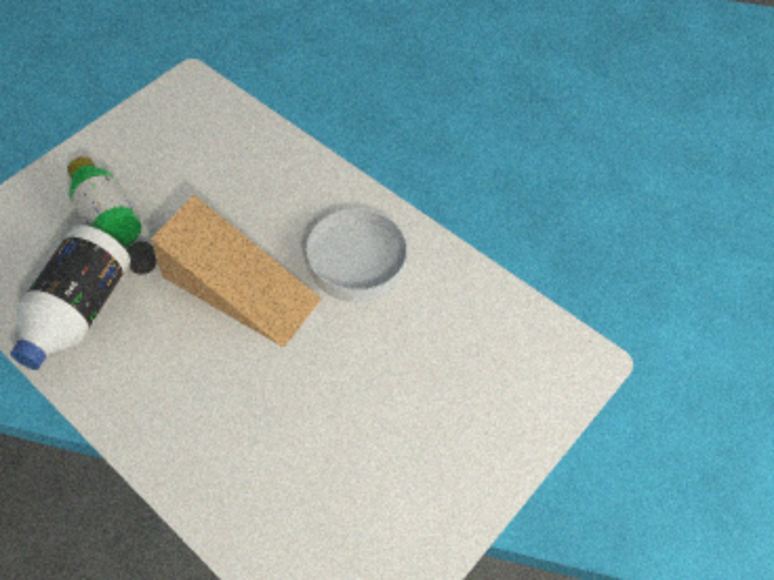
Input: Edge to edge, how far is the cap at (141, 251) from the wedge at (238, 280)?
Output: 1.3 cm
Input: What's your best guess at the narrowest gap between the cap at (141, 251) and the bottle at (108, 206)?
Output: 1.4 cm
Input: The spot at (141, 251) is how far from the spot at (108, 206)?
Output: 5.6 cm
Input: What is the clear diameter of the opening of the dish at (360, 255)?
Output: 10.0 cm
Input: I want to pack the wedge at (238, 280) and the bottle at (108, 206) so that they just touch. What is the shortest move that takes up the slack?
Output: 4.6 cm
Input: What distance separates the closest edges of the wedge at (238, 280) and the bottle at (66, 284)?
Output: 2.7 cm
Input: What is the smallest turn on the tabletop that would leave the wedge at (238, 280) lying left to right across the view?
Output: 31°
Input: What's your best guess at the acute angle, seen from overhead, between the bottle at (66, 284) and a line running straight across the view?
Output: 71°
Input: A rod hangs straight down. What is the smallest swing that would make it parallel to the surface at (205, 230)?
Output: 67°
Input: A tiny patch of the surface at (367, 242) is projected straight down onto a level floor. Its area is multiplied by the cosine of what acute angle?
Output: 0°
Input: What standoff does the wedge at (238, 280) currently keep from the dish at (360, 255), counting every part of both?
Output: 0.8 cm
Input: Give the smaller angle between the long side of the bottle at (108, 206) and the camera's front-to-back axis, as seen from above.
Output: 36°
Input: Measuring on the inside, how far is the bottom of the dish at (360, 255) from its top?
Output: 2.0 cm
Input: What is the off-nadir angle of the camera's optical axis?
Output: 33°
